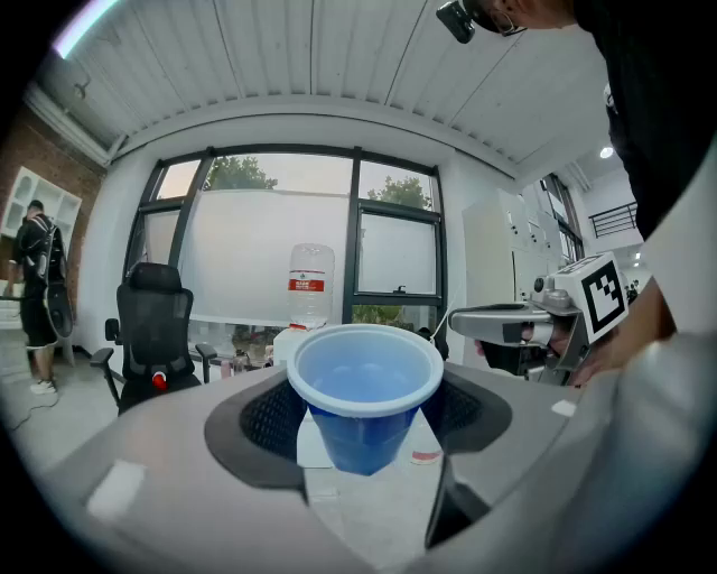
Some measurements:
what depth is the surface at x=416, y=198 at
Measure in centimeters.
Maybe 161.4 cm.

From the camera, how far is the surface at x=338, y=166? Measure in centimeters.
147.3 cm from the camera.

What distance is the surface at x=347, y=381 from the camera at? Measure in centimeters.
Estimated at 9.4 cm.

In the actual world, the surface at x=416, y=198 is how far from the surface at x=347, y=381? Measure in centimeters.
Just about 189.4 cm.

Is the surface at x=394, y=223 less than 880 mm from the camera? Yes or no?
No.

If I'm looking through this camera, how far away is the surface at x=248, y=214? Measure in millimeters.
1288 mm.

